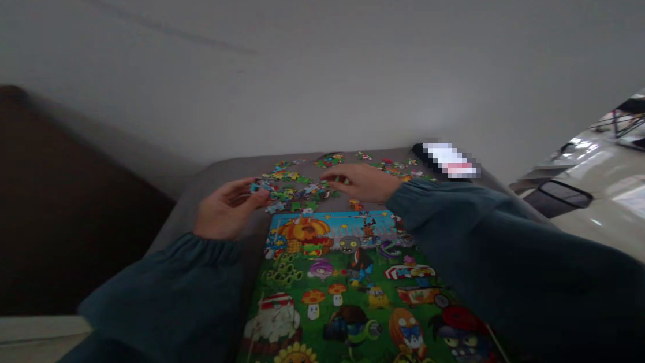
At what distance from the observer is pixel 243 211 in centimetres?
26.0

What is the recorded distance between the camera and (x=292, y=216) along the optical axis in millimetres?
355

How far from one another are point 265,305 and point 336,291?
0.298ft

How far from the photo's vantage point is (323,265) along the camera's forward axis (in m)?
0.274

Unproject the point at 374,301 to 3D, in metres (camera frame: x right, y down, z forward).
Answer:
(0.068, 0.207, 0.232)

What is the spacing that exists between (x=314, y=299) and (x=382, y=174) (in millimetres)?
238

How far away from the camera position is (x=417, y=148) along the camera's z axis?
0.508 m

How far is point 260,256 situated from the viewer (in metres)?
0.292

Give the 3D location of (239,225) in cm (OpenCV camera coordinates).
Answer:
(-10.5, 7.5, 25.2)

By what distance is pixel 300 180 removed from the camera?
0.433 m

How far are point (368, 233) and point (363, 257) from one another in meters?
0.054

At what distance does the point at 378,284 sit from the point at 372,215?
143 mm

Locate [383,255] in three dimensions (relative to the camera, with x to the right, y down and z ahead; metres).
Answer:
(0.097, 0.154, 0.279)

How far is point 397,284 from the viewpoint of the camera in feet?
0.805

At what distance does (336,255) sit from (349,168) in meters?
0.181

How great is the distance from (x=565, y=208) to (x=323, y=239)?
1529 millimetres

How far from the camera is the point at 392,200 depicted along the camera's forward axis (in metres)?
0.229

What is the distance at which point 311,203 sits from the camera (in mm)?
379
